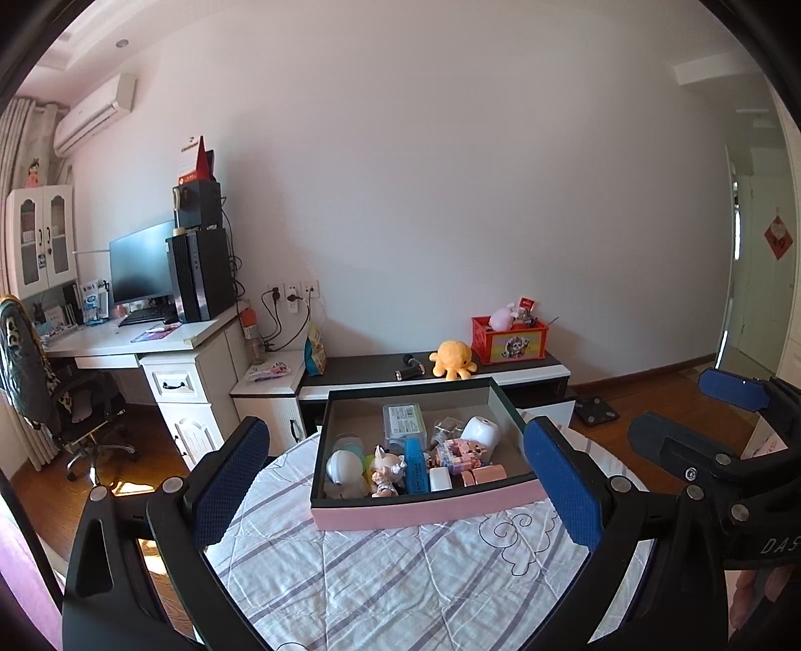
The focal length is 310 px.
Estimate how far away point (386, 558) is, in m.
0.261
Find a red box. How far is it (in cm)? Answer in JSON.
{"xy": [493, 346], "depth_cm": 132.9}
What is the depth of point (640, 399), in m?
1.523
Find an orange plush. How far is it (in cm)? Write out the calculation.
Position in the image: (454, 355)
Opposite edges: (434, 365), (471, 356)
Apparent size = √((471 - 434)² + (365 - 356)²) = 38 px
True size ≈ 16.0 cm
Distance = focal length · true size / apparent size = 310 · 16.0 / 38 = 130.5 cm
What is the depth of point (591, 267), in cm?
145.8
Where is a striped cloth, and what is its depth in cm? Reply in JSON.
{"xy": [476, 584], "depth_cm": 22.0}
